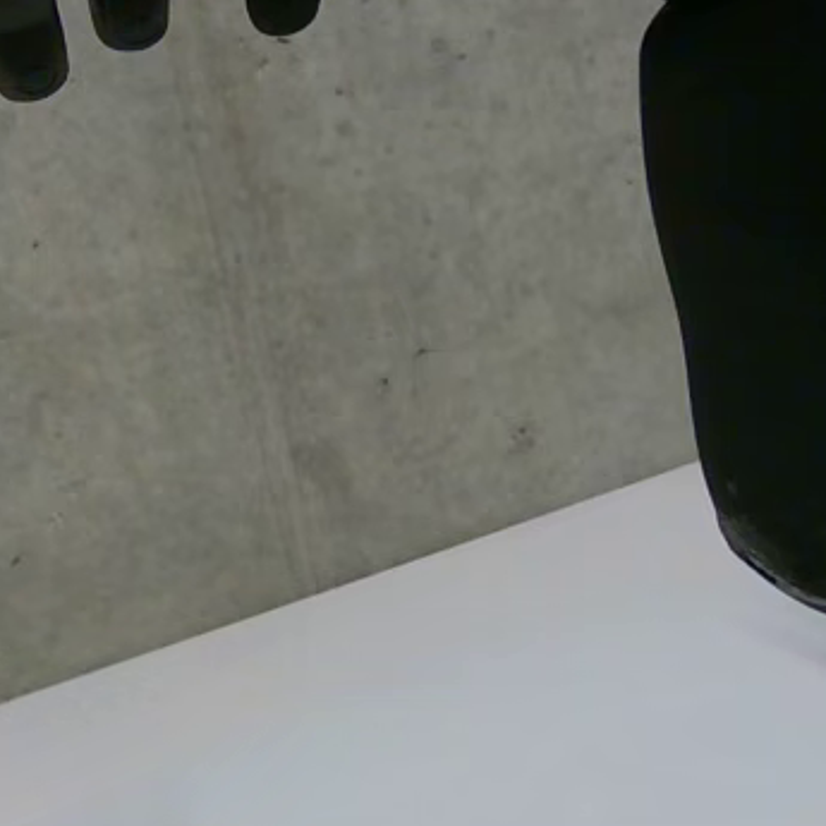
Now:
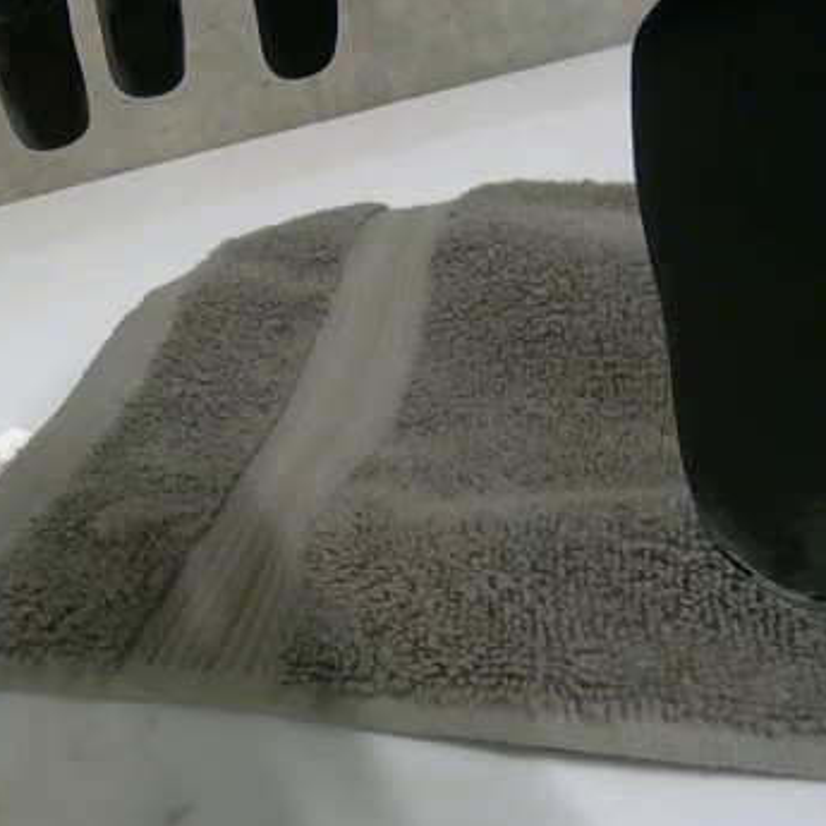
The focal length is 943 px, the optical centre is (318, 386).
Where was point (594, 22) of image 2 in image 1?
[563, 480]
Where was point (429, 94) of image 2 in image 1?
[406, 565]
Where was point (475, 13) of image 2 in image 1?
[446, 484]
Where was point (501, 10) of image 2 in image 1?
[471, 479]
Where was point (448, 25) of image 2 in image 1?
[421, 497]
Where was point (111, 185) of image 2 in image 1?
[88, 691]
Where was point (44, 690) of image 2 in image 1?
out of view
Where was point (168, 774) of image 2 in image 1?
out of view
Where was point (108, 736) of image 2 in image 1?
out of view
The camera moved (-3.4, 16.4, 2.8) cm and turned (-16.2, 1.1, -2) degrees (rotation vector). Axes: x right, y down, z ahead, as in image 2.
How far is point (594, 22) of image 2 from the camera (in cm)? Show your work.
Same point in image 1: (563, 480)
Lens distortion: small
With the camera's turn undone = (563, 480) rotated by (16.2, -1.1, 2) degrees = (547, 220)
Shift in y = 220 − 22 = 198 px
Pixels from centre = 220 − 386 = -166 px
Depth = (focal length × move down − pixels from centre × move ahead) ÷ shift = (943 × 16.4 − (-166) × 2.8) ÷ 198 = (15465.2 − (-464.8)) ÷ 198 = 15930 ÷ 198 = 80.5 cm
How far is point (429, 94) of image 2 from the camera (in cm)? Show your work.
Same point in image 1: (406, 565)
Lens distortion: small
With the camera's turn undone = (406, 565) rotated by (16.2, -1.1, 2) degrees = (385, 299)
Shift in y = 299 − 94 = 205 px
Pixels from centre = 299 − 386 = -87 px
Depth = (focal length × move down − pixels from centre × move ahead) ÷ shift = (943 × 16.4 − (-87) × 2.8) ÷ 205 = (15465.2 − (-243.6)) ÷ 205 = 15708.8 ÷ 205 = 76.6 cm
